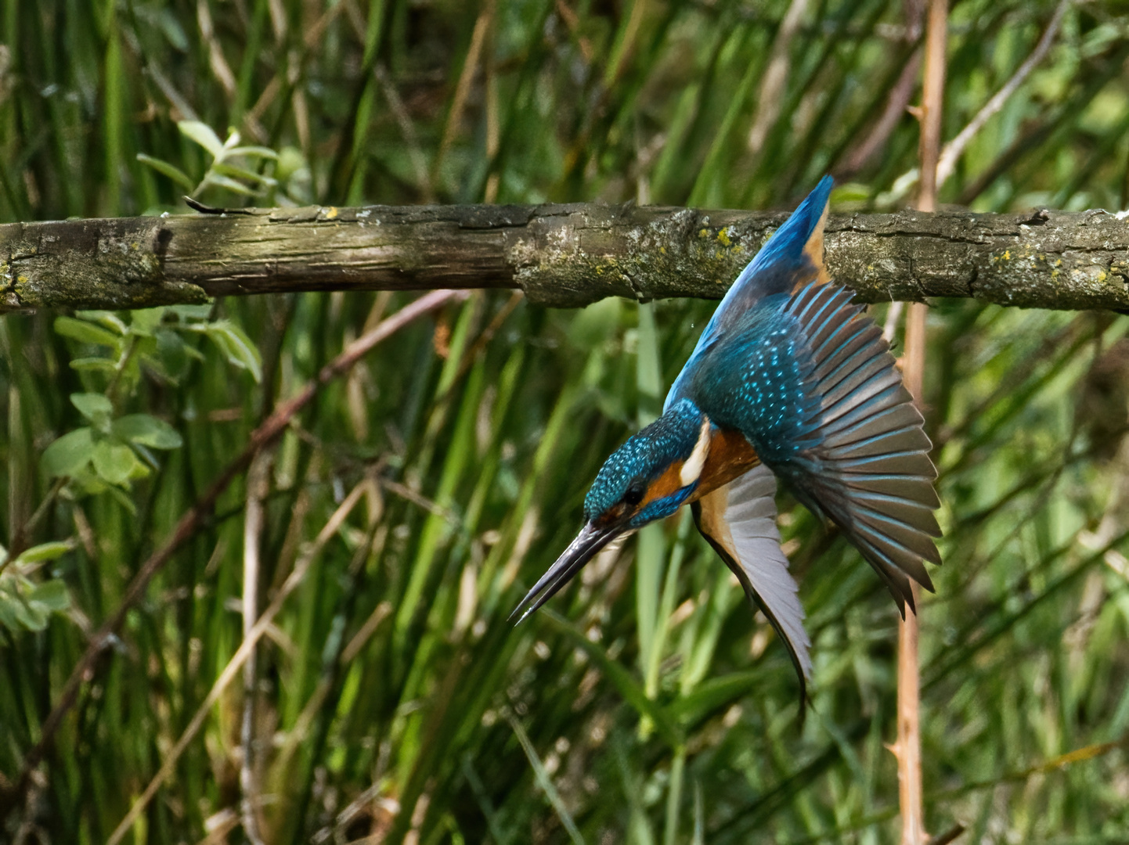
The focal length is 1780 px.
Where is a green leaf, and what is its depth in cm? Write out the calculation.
Position in the image: (147, 431)
Opposite edges: (113, 423), (183, 441)
Size in the image = sqrt((183 - 113)^2 + (441 - 423)^2) = 72 px
Physical size: about 2.4 cm
Distance = focal length * physical size / size in the image = 1780 * 2.4 / 72 = 59.3 cm
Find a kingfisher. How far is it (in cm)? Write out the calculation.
Position in the image: (781, 429)
Opposite edges: (520, 618), (831, 181)
Size in the image = sqrt((831 - 520)^2 + (618 - 181)^2) = 536 px
Physical size: about 16.4 cm
Distance = focal length * physical size / size in the image = 1780 * 16.4 / 536 = 54.5 cm
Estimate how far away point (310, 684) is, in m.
0.774
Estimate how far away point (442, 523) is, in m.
0.745
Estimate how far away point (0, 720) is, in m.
0.706
